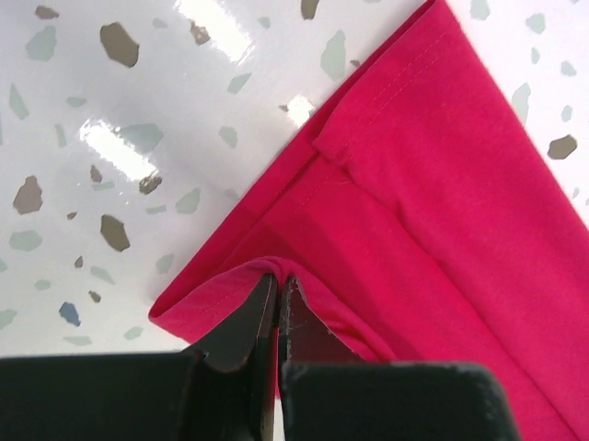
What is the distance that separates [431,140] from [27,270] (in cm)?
22.6

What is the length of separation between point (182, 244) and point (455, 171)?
0.513 feet

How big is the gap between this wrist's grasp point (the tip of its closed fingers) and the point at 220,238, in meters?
0.06

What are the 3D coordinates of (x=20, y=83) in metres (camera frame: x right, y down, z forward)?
(-0.126, -0.063, 0.160)

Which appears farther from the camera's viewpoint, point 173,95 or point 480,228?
point 480,228

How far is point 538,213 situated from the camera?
216 millimetres

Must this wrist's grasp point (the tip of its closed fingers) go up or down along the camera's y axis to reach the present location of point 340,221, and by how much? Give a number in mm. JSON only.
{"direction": "up", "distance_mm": 25}

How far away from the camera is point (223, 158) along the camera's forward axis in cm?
18.4

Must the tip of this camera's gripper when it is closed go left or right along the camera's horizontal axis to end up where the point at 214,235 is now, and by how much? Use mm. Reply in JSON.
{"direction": "left", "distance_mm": 38}

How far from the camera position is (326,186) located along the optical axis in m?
0.19

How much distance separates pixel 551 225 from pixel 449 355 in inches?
4.15

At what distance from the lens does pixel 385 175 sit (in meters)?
0.19

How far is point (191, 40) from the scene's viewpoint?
165mm

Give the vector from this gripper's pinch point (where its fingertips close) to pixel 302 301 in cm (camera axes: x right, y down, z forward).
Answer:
(0.9, 0.0, -3.7)

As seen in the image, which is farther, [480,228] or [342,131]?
[480,228]

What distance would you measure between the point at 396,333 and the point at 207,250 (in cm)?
12.8

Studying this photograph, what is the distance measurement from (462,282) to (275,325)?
165 mm

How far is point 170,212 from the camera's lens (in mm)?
189

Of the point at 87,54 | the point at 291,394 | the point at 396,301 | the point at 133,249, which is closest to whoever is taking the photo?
the point at 291,394

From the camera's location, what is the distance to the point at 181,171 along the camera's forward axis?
0.18 meters

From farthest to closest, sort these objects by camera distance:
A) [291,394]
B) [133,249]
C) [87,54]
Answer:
[133,249] → [87,54] → [291,394]

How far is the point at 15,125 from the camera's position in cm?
16.5

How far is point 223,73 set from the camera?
17.1cm

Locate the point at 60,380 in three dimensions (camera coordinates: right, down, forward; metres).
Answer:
(-0.022, 0.014, 0.032)

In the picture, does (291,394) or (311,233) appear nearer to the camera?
(291,394)

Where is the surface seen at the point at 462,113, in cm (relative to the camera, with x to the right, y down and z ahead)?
(8.6, -5.9, 18.9)
